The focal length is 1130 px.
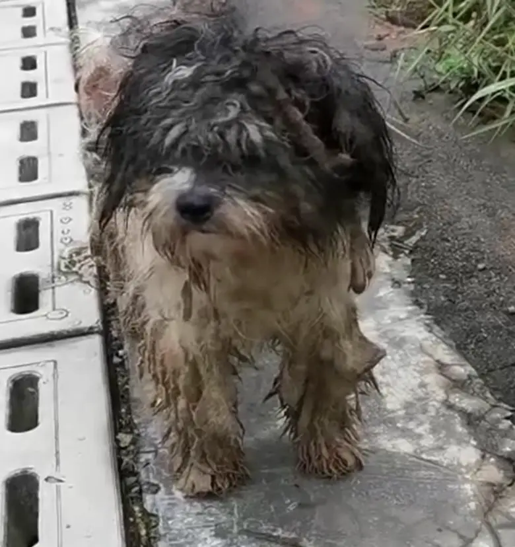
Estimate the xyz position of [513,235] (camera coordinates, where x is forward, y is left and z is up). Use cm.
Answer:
(293, -66, 10)

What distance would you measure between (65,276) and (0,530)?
0.77 m

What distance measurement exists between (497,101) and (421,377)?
1.37m

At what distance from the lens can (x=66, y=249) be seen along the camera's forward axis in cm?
271

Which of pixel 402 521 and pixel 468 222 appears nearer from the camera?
pixel 402 521

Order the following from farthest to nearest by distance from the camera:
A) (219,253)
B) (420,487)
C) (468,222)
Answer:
(468,222), (420,487), (219,253)

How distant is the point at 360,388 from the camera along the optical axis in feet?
7.55

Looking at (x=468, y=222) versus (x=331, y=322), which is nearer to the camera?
(x=331, y=322)

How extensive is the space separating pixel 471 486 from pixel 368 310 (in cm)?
56

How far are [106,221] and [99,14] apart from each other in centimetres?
202

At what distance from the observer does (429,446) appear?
7.18 ft

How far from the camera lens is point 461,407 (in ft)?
7.47

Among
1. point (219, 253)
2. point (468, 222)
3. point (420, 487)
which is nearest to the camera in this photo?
point (219, 253)

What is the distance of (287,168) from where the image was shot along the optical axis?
5.60ft

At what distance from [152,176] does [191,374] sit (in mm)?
409

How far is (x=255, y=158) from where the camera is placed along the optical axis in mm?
1690

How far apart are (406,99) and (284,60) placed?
71.8 inches

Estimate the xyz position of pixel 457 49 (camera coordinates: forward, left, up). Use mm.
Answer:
(3543, -627, 703)

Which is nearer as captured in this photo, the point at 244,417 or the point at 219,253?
the point at 219,253

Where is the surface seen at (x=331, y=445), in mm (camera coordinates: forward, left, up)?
(2127, -140, -324)

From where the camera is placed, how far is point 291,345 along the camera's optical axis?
2.04 meters

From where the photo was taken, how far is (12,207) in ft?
9.38

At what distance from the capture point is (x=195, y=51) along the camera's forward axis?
1.80 meters
